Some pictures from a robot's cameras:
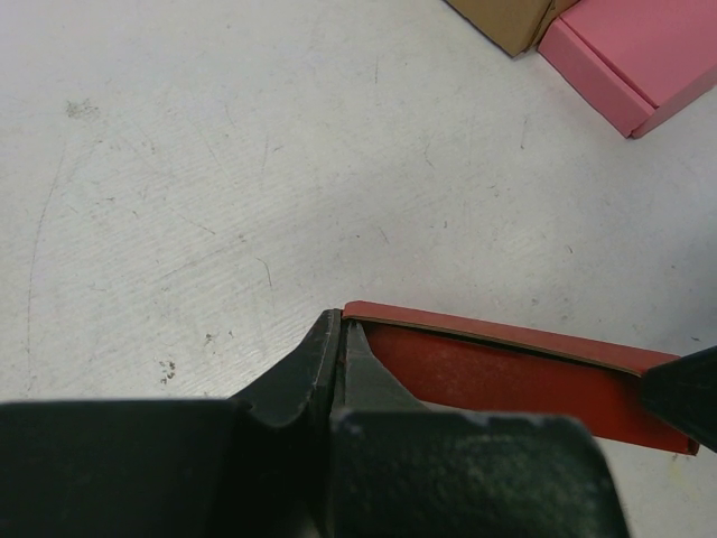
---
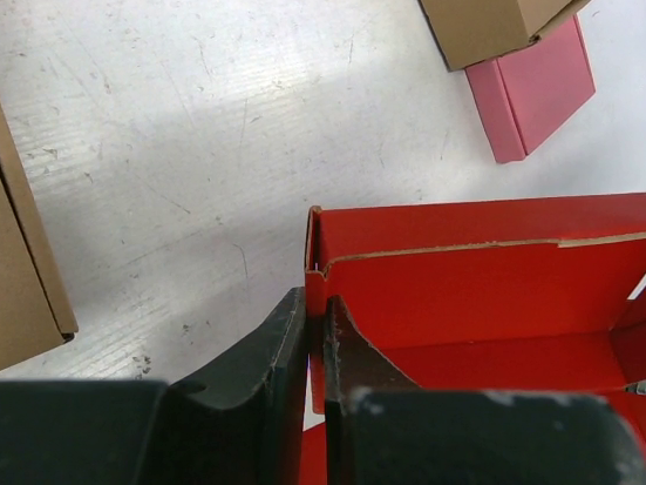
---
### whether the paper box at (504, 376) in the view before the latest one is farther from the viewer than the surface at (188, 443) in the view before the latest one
Yes.

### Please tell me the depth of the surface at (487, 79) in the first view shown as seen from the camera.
Approx. 10.9 inches.

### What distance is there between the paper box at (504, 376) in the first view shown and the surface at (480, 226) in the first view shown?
Approx. 4.6 inches.

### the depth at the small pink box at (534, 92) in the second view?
Approx. 13.8 inches.

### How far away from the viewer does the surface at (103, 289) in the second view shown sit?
Approx. 8.4 inches.

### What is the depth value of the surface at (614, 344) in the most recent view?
Approx. 7.6 inches.

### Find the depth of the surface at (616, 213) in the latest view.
Approx. 5.4 inches.

